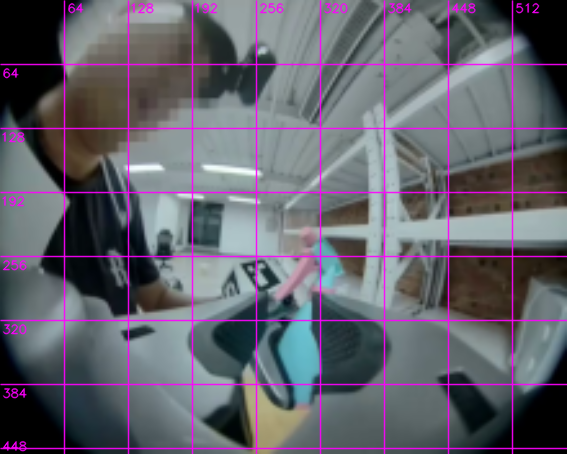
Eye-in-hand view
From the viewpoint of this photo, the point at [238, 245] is 5.8 m away.
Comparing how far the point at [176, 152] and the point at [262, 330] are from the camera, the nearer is the point at [262, 330].
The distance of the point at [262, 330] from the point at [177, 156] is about 3.3 m.
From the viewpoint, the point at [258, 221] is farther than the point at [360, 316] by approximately 6.0 m.
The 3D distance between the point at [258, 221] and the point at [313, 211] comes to 4.3 m.
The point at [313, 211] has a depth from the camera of 2.1 m.
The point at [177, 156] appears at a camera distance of 2.0 m.
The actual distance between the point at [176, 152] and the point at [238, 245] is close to 4.4 m.
